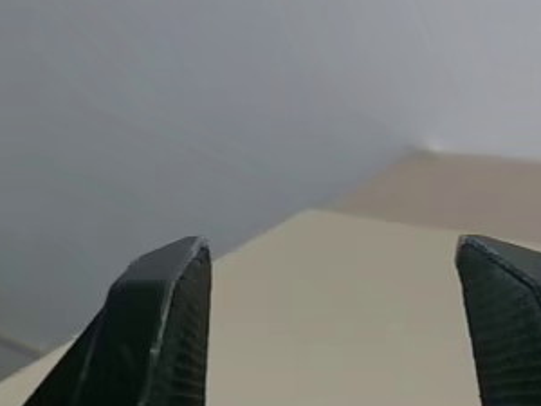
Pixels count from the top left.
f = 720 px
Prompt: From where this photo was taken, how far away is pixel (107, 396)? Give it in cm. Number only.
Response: 6.5

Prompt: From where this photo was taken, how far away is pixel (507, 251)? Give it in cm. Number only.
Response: 9.1

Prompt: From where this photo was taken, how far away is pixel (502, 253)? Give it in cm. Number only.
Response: 9.1

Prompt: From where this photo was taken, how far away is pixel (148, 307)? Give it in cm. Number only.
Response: 7.4

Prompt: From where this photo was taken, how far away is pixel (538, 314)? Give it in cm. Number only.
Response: 7.3

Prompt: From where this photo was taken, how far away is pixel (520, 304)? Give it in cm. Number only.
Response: 7.8

